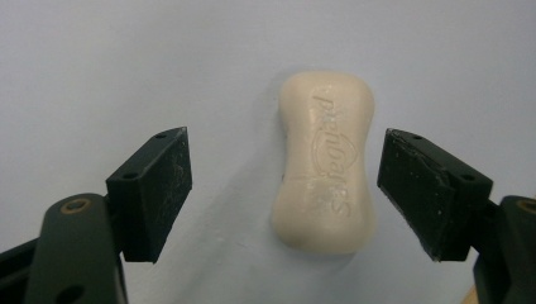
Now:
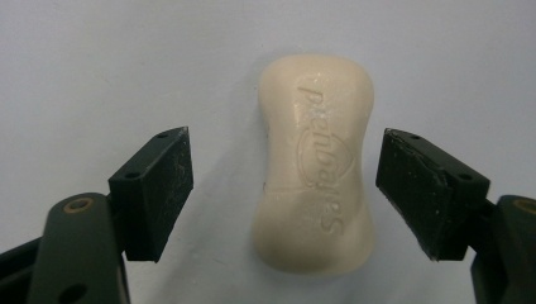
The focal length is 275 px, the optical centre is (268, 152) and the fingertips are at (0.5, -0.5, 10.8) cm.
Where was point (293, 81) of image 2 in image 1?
[309, 91]
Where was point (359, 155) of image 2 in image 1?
[363, 151]
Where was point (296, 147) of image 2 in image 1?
[311, 144]
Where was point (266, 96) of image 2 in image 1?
[286, 104]
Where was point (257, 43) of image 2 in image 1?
[276, 61]
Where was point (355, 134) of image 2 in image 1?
[360, 135]
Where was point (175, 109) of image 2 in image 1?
[206, 114]
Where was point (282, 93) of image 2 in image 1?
[300, 100]
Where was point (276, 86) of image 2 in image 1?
[295, 95]
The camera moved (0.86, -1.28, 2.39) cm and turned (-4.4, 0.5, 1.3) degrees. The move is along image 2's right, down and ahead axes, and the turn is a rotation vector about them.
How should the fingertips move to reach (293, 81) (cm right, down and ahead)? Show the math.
In image 1: (309, 91)
Lens distortion: small
Without the rotation = (309, 91) rotated by (4.4, -0.5, -1.3) degrees = (306, 68)
Shift in x = 306 - 293 = 13 px
Pixels from centre = 306 - 268 = 38 px
Depth = (focal length × move right - pixels from centre × move ahead) / shift = (275 × 0.86 - 38 × 2.39) / 13 = (236.5 - 90.82) / 13 = 145.68 / 13 = 11.2 cm
Right of the camera = (x - centre x) × depth / focal length = (293 - 268) × 11.2 / 275 = 1.0 cm
Down from the camera = (y - centre y) × depth / focal length = (81 - 152) × 11.2 / 275 = -2.9 cm
From the fingertips = (right, down, depth) - fingertips = (1.0, -2.9, 11.2) - (0.5, -0.5, 10.8) = (0.5, -2.4, 0.4) cm
Is that point where the fingertips would close? no
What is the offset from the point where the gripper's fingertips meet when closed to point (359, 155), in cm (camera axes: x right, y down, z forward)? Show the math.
In image 1: (363, 151)
Lens distortion: small
Without the rotation = (363, 151) rotated by (4.4, -0.5, -1.3) degrees = (360, 128)
Shift in y = 128 - 155 = -27 px
Pixels from centre = 128 - 152 = -24 px
Depth = (focal length × move down - pixels from centre × move ahead) / shift = (275 × (-1.28) - (-24) × 2.39) / (-27) = (-352 - (-57.36)) / (-27) = -294.64 / (-27) = 10.9 cm
Right of the camera = (x - centre x) × depth / focal length = (359 - 268) × 10.9 / 275 = 3.6 cm
Down from the camera = (y - centre y) × depth / focal length = (155 - 152) × 10.9 / 275 = 0.1 cm
From the fingertips = (right, down, depth) - fingertips = (3.6, 0.1, 10.9) - (0.5, -0.5, 10.8) = (3.1, 0.6, 0.1) cm
Is that point where the fingertips would close? maybe
